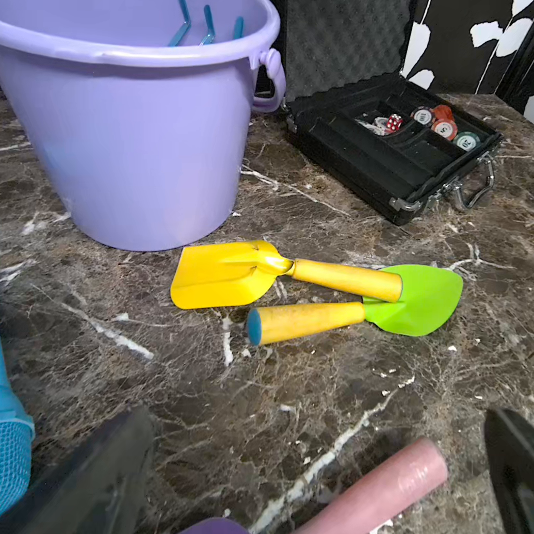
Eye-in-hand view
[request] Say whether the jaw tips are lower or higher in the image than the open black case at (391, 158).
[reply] Lower
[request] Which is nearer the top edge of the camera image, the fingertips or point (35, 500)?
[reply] The fingertips
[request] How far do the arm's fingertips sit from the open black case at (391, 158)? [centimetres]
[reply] 41.7 centimeters
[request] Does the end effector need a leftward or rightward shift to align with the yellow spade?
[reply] Left
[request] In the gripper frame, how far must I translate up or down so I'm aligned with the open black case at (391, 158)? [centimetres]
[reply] Down 4.6 centimeters
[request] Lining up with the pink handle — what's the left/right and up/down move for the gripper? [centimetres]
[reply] Right 3.2 centimeters; down 13.2 centimeters
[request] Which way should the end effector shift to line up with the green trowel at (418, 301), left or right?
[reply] Right
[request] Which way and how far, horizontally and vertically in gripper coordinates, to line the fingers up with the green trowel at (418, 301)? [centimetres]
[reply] Right 9.7 centimeters; down 11.5 centimeters
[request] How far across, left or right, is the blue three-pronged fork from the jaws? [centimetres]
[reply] Left 10.0 centimeters
